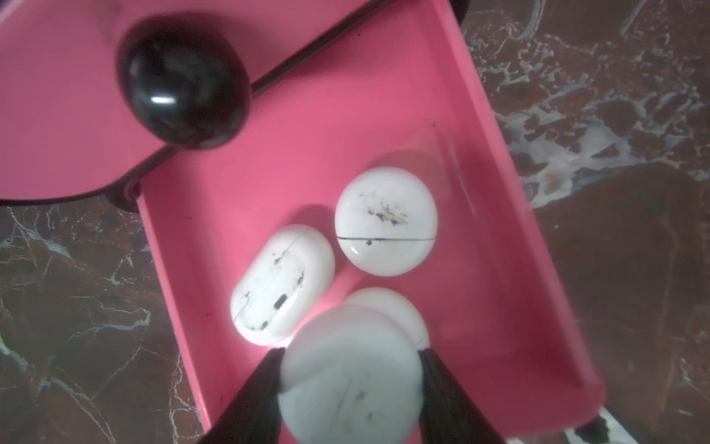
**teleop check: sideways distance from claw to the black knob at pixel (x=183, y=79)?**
4 cm to the left.

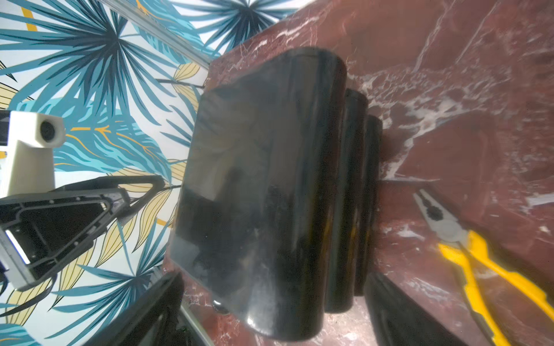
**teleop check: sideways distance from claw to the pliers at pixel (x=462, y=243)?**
18 cm to the right.

